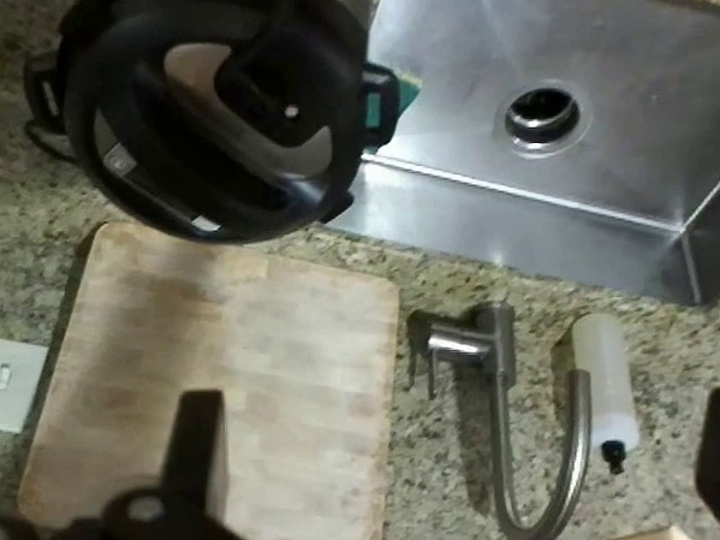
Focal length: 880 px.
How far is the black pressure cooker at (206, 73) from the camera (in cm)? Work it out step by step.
True size ≈ 27.5 cm
Endpoints: (25, 73), (391, 73)
Size in pixels = 391 - 25 = 366 px
Depth = focal length × true size / size in pixels = 880 × 27.5 / 366 = 66.1 cm
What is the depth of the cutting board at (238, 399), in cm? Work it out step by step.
True size ≈ 38.0 cm
Endpoints: (53, 369), (387, 424)
Size in pixels = √((387 - 53)² + (424 - 369)²) = 338 px
Depth = focal length × true size / size in pixels = 880 × 38.0 / 338 = 98.9 cm
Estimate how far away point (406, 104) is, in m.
1.068
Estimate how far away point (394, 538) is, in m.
0.999
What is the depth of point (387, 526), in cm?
100.5
